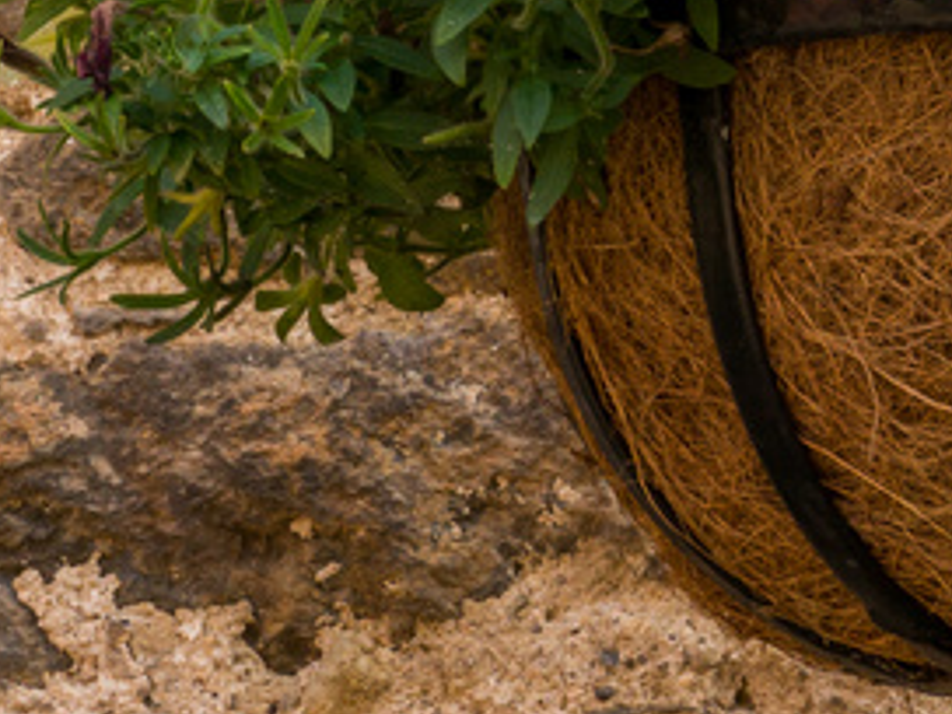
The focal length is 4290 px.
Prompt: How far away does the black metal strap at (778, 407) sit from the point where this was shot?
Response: 4 feet

